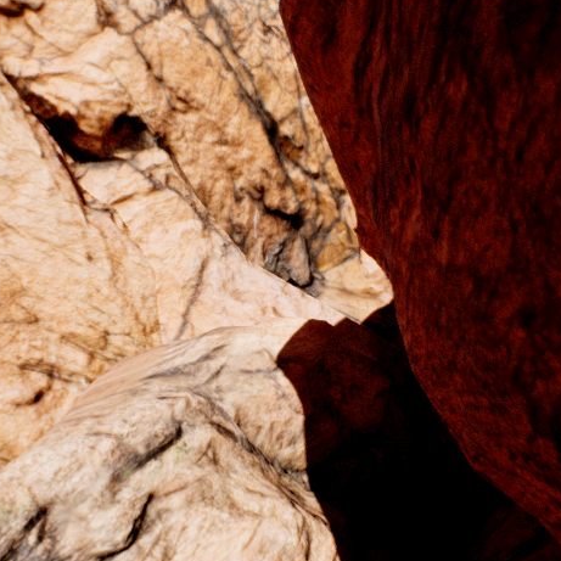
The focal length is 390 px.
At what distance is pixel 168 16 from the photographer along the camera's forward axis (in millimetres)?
19261

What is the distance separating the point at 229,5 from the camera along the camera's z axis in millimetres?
20891

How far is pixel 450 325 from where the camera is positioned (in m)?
2.82

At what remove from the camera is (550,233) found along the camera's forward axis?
1604mm

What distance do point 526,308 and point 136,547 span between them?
7.05 m

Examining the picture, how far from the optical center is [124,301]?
1321 cm

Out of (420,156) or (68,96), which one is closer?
(420,156)

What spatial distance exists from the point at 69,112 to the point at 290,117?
38.2 feet

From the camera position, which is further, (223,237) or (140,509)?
(223,237)

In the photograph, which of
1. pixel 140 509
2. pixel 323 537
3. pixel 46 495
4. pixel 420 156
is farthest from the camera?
pixel 323 537

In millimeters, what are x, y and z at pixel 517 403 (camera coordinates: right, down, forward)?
(1359, 711, 2232)

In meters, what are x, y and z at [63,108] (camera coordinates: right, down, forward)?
(-9.08, -7.13, 16.45)

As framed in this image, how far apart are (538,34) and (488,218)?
0.79 m

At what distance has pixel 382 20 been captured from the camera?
107 inches

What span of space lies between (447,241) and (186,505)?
260 inches

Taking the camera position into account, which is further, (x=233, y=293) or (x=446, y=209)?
(x=233, y=293)

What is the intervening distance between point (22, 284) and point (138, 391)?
6059 mm

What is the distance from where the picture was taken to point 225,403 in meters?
8.34

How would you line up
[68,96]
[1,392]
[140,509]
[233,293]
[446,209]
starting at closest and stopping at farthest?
1. [446,209]
2. [140,509]
3. [1,392]
4. [233,293]
5. [68,96]

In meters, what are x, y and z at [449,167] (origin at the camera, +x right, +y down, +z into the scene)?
(0.95, -0.63, 2.25)

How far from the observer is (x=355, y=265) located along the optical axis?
24982mm

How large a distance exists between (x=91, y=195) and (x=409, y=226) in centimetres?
1651

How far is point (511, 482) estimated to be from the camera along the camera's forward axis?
296 centimetres
